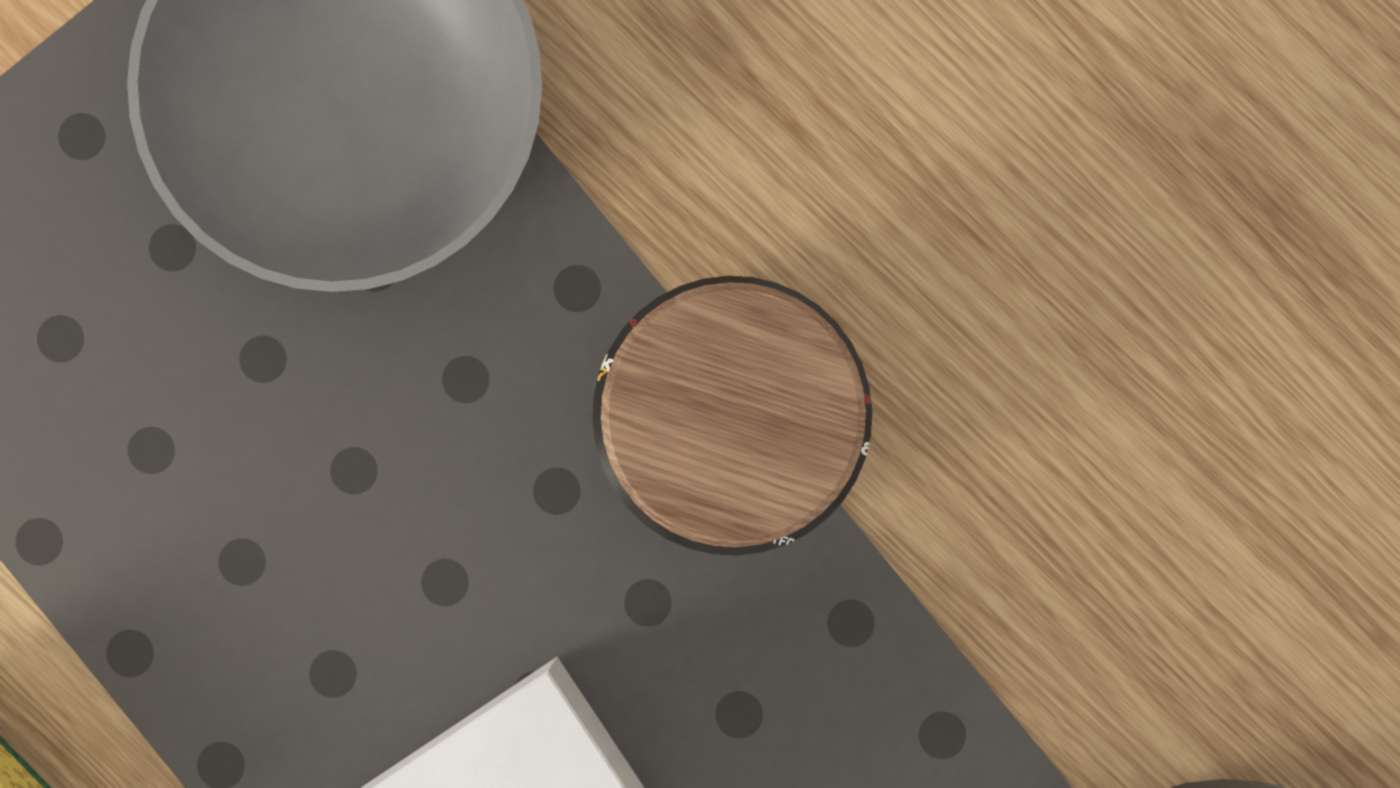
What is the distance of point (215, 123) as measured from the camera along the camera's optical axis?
31.11 inches

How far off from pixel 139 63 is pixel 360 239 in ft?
0.268

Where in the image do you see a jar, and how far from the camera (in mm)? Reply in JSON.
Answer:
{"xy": [732, 415], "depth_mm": 668}

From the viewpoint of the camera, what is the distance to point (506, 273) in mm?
799

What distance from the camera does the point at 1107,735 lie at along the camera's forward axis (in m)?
0.797

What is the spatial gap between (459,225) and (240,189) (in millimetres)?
69

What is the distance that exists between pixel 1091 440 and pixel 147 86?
0.299 meters

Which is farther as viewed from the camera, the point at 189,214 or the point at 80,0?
the point at 80,0

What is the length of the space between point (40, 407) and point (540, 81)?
18.3cm

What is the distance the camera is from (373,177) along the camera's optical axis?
0.795 metres

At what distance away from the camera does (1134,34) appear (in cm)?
80.1

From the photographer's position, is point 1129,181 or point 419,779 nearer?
point 419,779

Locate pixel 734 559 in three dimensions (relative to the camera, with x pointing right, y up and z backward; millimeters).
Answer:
(10, -50, -797)

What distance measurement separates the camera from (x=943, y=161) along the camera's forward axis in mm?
800

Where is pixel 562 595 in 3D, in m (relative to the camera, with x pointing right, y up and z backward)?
(-0.041, -0.061, -0.797)

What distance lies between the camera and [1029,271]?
799mm

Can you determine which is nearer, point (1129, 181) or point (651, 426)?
point (651, 426)

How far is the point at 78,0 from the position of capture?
5.172 ft
